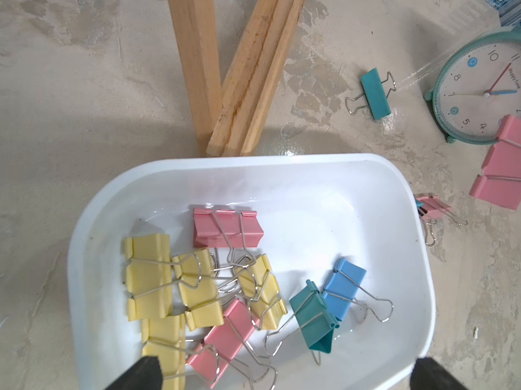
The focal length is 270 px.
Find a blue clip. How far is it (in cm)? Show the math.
Pixel: (340, 289)
Endpoints: (327, 282), (354, 296)
Size in the image = sqrt((354 - 327)^2 + (296 - 282)^2) = 30 px
True size: about 2.7 cm
Depth = focal length * true size / size in the image = 270 * 2.7 / 30 = 24.3 cm
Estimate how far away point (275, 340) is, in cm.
21.9
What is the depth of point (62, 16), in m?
0.180
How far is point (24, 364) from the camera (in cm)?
14.9
